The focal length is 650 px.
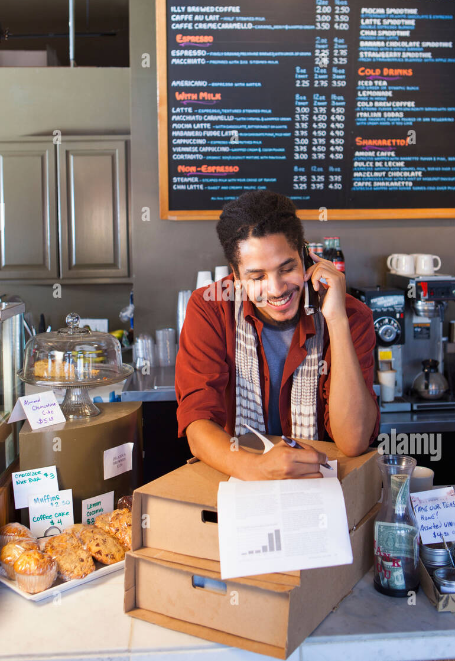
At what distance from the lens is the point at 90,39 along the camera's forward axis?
505 cm

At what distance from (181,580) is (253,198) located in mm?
965

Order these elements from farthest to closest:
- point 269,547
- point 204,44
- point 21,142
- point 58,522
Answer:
point 21,142 > point 204,44 > point 58,522 > point 269,547

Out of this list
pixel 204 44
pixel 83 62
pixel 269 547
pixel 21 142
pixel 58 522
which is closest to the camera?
pixel 269 547

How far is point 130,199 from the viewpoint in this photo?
149 inches

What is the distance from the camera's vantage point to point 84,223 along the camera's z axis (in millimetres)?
4035

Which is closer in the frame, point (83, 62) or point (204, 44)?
point (204, 44)

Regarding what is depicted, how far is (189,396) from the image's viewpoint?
162 centimetres

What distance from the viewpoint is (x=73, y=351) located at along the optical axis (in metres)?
1.74

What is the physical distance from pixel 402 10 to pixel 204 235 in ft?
4.69

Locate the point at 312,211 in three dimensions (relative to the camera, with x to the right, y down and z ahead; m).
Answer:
(0.42, -0.59, 3.21)

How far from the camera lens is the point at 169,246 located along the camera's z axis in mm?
3264

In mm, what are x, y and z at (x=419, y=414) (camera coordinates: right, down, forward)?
(842, 371, 2857)

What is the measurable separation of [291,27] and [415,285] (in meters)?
1.35

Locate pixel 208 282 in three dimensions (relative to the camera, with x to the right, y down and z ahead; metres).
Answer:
(-0.09, -0.23, 3.12)

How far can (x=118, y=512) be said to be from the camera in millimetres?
1493

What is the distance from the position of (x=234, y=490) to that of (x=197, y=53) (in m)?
2.52

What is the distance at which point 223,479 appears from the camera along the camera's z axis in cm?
124

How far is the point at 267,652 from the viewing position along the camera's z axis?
1051 millimetres

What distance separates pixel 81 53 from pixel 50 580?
15.4 ft

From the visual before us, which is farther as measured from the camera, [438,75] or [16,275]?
[16,275]

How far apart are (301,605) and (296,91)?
261 centimetres

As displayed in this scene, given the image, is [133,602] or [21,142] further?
[21,142]
